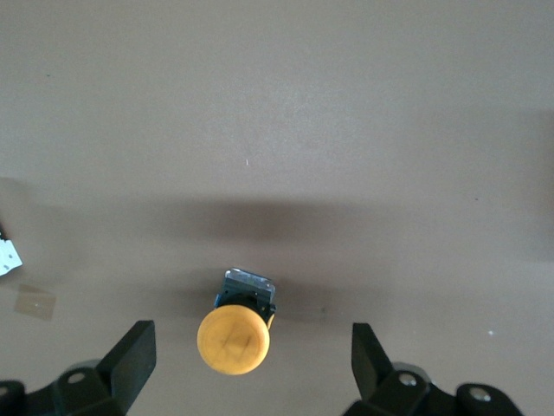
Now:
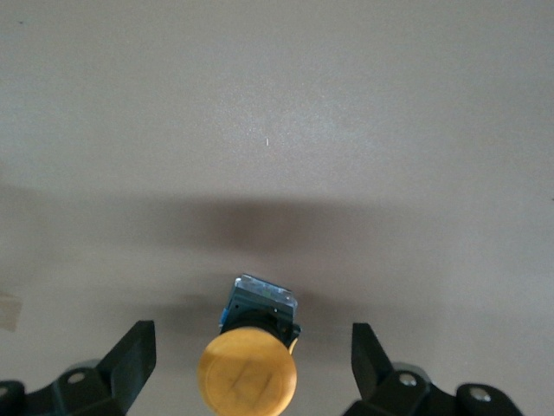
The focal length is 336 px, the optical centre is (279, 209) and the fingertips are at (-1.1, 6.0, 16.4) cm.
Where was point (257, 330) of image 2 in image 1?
[240, 306]
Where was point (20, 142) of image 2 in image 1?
[49, 169]
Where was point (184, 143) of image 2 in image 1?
[181, 165]
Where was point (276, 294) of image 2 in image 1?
[258, 282]
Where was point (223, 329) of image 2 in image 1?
[216, 307]
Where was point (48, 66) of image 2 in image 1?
[70, 108]
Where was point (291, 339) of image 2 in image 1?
[269, 315]
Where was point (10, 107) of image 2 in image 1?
[41, 142]
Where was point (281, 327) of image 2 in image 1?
[261, 306]
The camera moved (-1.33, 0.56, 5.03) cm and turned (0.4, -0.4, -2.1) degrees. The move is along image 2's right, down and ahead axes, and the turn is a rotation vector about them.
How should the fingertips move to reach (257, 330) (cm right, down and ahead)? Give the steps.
In image 1: (240, 306)
Lens distortion: small
With the camera's turn undone = (240, 306) rotated by (-0.4, 0.4, 2.1) degrees = (239, 307)
Disparity in y = 307 - 330 = -23 px
Pixels from centre = 307 - 209 = 98 px
Depth = (focal length * move down - pixels from centre * move ahead) / disparity = (336 * 0.56 - 98 * 5.03) / (-23) = (188.16 - 492.94) / (-23) = -304.78 / (-23) = 13.3 cm
Right of the camera = (x - centre x) * depth / focal length = (257 - 279) * 13.3 / 336 = -0.9 cm
Down from the camera = (y - centre y) * depth / focal length = (330 - 209) * 13.3 / 336 = 4.8 cm
Offset = (right, down, depth) - fingertips = (-0.9, 4.8, 13.3) - (-1.1, 6.0, 16.4) = (0.2, -1.2, -3.1) cm
Between the fingers? maybe
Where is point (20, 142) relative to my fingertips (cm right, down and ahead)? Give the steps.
In image 1: (49, 169)
Lens distortion: small
With the camera's turn undone = (49, 169) rotated by (-0.4, 0.4, 2.1) degrees = (54, 163)
Disparity in x = 54 - 20 = 34 px
Pixels from centre = 54 - 279 = -225 px
Depth = (focal length * move right - pixels from centre * move ahead) / disparity = (336 * (-1.33) - (-225) * 5.03) / 34 = (-446.88 - (-1131.75)) / 34 = 684.87 / 34 = 20.1 cm
Right of the camera ~ -15.7 cm
Down from the camera ~ -4.0 cm
Offset = (right, down, depth) - fingertips = (-15.7, -4.0, 20.1) - (-1.1, 6.0, 16.4) = (-14.6, -10.0, 3.7) cm
Between the fingers? no
